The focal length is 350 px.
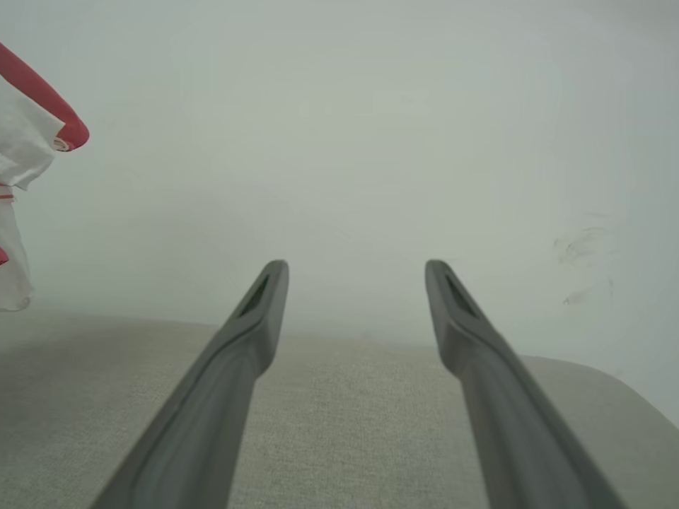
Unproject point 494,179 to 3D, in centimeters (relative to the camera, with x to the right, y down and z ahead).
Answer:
(23.9, -11.6, 52.0)

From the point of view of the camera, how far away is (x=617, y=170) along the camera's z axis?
1.632 feet

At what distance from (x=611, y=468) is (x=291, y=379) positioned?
0.30 metres

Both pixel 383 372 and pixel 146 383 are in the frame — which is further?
pixel 383 372

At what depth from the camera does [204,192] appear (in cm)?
57.4

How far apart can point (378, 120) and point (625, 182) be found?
393 mm

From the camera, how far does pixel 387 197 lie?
54.6 centimetres

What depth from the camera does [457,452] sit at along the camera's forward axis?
0.28m

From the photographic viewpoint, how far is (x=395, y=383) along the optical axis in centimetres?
36.0

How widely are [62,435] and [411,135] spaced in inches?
20.47

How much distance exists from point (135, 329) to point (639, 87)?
2.507 feet

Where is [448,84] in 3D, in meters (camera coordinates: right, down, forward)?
(0.157, -0.246, 0.486)

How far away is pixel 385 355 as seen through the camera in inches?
16.42

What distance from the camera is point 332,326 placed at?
0.63m

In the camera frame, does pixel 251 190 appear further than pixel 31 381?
Yes

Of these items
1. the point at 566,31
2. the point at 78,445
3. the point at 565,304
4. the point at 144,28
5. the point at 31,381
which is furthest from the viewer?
the point at 565,304

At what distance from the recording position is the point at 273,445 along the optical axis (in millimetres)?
275

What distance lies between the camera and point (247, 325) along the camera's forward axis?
0.273 feet

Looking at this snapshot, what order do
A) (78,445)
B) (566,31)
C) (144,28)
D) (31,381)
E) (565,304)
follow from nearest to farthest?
(78,445) → (31,381) → (566,31) → (144,28) → (565,304)

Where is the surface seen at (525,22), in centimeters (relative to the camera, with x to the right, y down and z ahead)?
(25.7, -32.2, 45.2)

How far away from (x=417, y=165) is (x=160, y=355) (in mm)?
427

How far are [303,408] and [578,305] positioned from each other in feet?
1.69

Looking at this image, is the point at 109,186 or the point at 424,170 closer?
the point at 424,170
